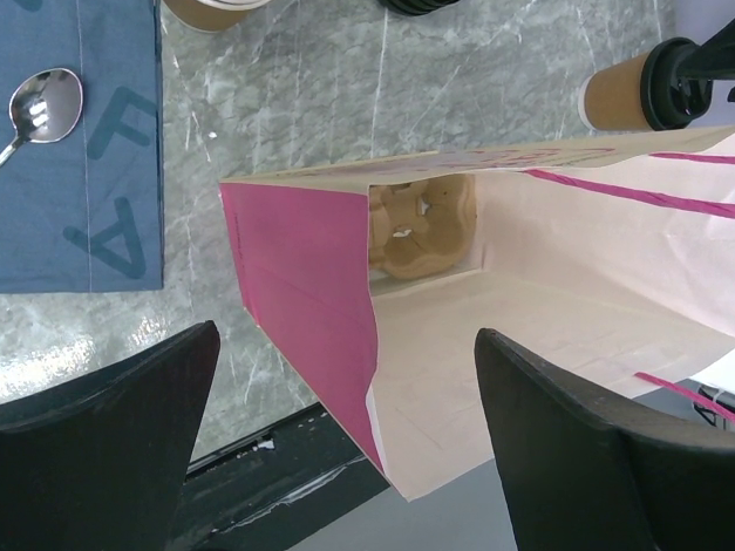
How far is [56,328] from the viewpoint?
33.2 centimetres

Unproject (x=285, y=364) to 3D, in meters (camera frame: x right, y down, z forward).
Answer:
(-0.075, 0.081, 0.417)

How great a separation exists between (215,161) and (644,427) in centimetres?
35.3

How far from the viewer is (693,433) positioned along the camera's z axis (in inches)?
2.64

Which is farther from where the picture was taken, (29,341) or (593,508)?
(29,341)

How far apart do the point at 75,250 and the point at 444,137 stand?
0.334 meters

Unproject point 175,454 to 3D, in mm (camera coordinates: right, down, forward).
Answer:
(-49, 46, 115)

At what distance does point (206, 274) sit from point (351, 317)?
254 millimetres

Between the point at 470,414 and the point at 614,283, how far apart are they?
0.151 meters

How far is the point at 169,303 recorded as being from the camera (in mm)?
364

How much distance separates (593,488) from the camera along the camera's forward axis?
7.2 cm

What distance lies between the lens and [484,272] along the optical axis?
1.365 feet

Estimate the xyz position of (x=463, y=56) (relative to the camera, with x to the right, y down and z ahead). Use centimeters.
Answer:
(9.4, -21.3, 44.7)

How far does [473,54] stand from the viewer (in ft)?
1.482

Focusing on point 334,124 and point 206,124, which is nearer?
point 206,124

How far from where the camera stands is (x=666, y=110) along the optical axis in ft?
1.441

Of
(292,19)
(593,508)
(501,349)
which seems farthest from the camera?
(292,19)

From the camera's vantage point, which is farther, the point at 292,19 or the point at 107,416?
the point at 292,19

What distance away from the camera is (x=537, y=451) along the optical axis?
9.5 cm

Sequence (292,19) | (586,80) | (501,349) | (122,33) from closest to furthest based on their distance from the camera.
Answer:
1. (501,349)
2. (122,33)
3. (292,19)
4. (586,80)

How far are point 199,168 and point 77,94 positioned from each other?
91 mm

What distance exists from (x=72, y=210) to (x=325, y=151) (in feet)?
0.658

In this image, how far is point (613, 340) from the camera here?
0.256m
